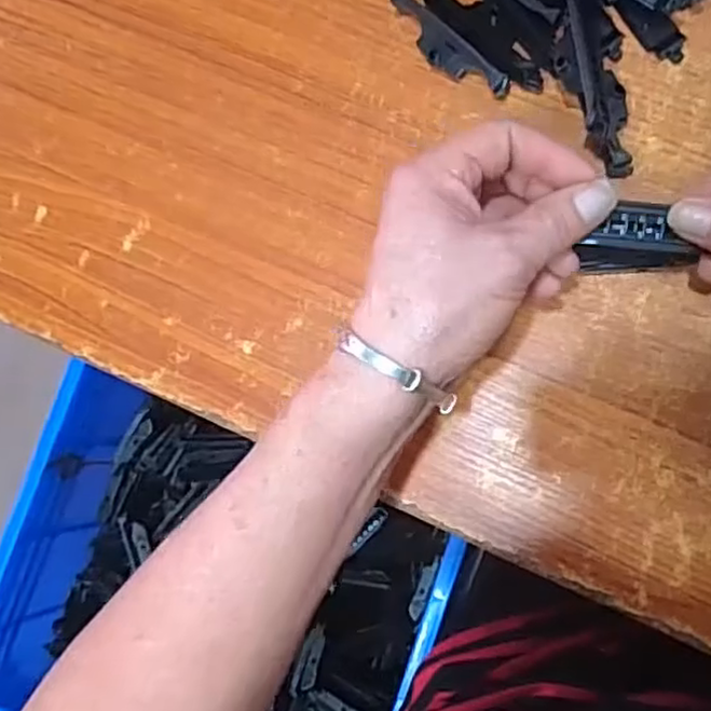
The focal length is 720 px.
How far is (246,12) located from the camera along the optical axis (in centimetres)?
41.8

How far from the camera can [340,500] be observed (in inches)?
10.96

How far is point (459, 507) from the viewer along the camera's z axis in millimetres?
355

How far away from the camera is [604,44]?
0.355 m

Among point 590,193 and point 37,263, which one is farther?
point 37,263

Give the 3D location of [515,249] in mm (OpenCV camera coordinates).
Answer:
(62, -41, 268)

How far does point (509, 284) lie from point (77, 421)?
604 mm

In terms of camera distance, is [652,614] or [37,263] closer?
[652,614]

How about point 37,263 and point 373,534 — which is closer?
point 37,263

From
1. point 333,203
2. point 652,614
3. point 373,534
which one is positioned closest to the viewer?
point 652,614

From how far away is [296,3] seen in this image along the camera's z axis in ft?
1.347

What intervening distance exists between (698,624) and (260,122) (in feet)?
1.128

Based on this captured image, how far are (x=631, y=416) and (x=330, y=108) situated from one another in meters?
0.231

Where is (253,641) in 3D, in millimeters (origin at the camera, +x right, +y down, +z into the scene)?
(-36, 106, 278)

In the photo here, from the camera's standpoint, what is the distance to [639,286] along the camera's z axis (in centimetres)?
34.3

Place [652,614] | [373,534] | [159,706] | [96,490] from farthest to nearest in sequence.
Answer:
[96,490], [373,534], [652,614], [159,706]

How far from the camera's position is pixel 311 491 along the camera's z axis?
27.2cm

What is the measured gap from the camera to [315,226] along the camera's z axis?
1.281ft

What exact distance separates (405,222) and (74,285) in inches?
9.06

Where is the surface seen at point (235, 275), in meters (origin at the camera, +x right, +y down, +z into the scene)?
(-0.062, -0.043, 0.401)

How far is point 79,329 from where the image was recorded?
423 mm

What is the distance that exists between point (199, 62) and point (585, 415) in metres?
0.291

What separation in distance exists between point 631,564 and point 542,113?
235mm
